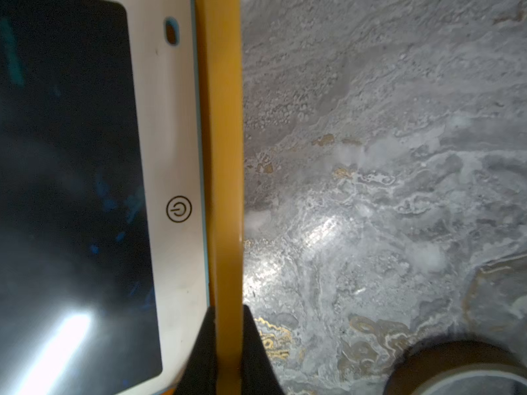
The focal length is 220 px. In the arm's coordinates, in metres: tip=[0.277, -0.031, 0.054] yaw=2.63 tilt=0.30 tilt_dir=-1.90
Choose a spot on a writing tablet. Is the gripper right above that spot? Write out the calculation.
Writing tablet: pixel (36, 192)
Going straight down, the gripper lands at: (232, 320)
Offset right in the picture ~ -0.079 m
Offset up in the picture ~ 0.051 m
Picture right, in the arm's axes = (cos(yaw), sin(yaw)) = (cos(2.63), sin(2.63)) = (-0.872, 0.490)
Picture up, in the arm's axes = (-sin(yaw), cos(yaw)) = (-0.490, -0.872)
Move = offset right * picture right + offset up * picture up = -0.079 * (-0.872, 0.490) + 0.051 * (-0.490, -0.872) = (0.044, -0.083) m
Goal = tip + move = (0.277, -0.031) + (0.044, -0.083) = (0.321, -0.114) m
Distance to move = sqrt(0.044**2 + (-0.083)**2) = 0.094 m
Lined up (within 0.02 m)? 0.094 >= 0.02, so no
